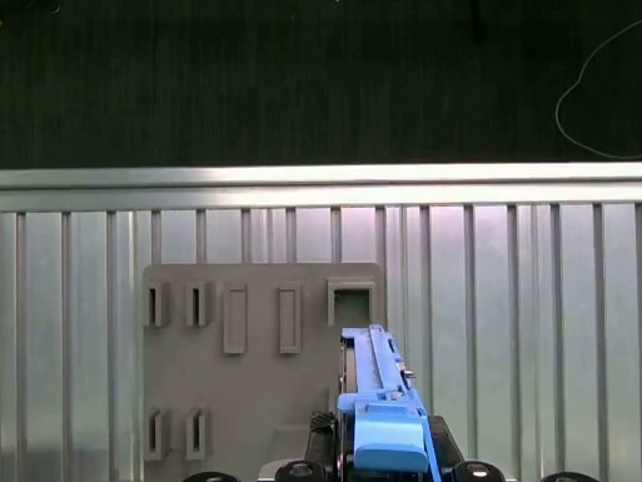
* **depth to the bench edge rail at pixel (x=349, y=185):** 44.3 centimeters
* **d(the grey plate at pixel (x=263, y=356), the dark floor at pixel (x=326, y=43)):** 104.1 centimeters
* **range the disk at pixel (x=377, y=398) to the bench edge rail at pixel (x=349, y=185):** 31.6 centimeters
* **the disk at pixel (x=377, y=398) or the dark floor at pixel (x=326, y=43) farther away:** the dark floor
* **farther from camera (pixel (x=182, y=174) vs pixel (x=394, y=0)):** pixel (x=394, y=0)
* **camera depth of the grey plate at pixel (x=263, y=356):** 43.4 centimeters
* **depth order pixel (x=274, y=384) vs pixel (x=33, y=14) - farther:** pixel (x=33, y=14)
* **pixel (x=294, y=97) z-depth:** 127.7 centimeters
